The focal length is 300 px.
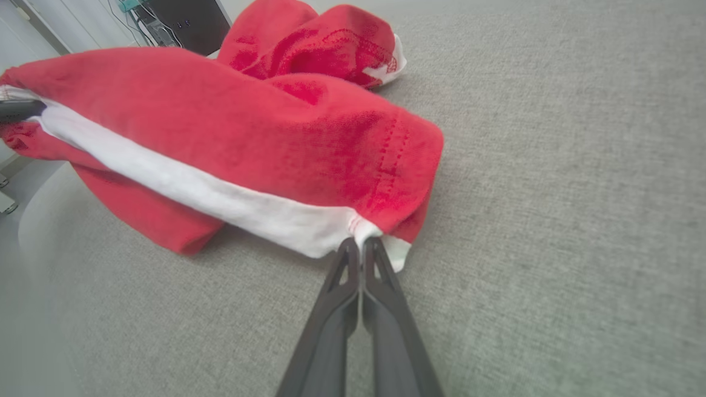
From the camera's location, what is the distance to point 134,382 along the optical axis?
0.13 metres

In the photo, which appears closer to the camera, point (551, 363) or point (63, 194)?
point (551, 363)

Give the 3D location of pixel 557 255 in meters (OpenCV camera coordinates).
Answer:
(0.065, 0.018, 0.093)

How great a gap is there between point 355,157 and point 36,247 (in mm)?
377

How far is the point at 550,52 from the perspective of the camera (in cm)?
16.9

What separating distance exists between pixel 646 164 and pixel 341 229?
11.1 cm

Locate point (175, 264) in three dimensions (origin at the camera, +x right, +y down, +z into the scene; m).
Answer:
(-0.101, 0.038, 0.168)

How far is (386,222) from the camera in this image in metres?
0.10

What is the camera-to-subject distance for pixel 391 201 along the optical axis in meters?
0.10

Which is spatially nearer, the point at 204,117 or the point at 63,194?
the point at 204,117

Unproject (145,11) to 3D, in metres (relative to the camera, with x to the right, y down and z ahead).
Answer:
(-1.095, -0.984, 1.591)

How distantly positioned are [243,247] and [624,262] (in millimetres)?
152

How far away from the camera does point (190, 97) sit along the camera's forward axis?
0.417 ft

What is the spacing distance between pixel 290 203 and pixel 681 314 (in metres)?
0.12

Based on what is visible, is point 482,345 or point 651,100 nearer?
point 482,345

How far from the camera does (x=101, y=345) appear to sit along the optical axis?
15.7 centimetres

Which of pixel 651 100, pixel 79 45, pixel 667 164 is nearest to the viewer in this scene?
pixel 667 164

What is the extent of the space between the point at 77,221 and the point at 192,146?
233 mm

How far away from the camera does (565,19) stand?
19.3 cm

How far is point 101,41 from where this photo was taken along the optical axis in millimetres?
2276

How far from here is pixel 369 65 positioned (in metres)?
0.17

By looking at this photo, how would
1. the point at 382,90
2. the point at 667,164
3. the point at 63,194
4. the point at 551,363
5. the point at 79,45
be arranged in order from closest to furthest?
the point at 551,363
the point at 667,164
the point at 382,90
the point at 63,194
the point at 79,45

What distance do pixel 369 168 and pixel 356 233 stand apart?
0.02 m
